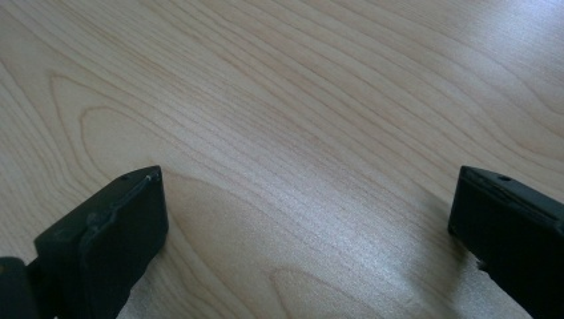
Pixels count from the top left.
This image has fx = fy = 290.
Which would the camera see as farther away: point column 451, row 43 or point column 428, row 247? Answer: Probably point column 451, row 43.
How far does point column 213, row 87 lie from the point of view of this shot in inches? Roughly is fine. Answer: Looks like 5 in.
Compared with point column 314, row 266, is point column 343, row 112 closer to the camera? Answer: no
What's the range from the camera to point column 452, row 235 in inches? Roughly is fine. Answer: Approximately 4 in.
